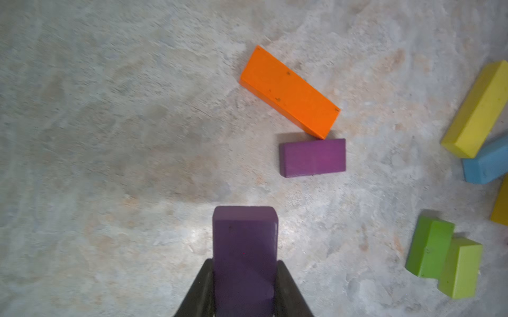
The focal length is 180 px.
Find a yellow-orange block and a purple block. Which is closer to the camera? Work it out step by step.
Yellow-orange block: at (267, 77), depth ≈ 14.2 cm
Purple block: at (246, 227), depth ≈ 7.5 cm
Compare the depths: 7.5 < 14.2
Closer to the camera: purple block
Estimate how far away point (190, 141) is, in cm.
15.2
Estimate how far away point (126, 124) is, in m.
0.144
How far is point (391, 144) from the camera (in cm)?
17.8
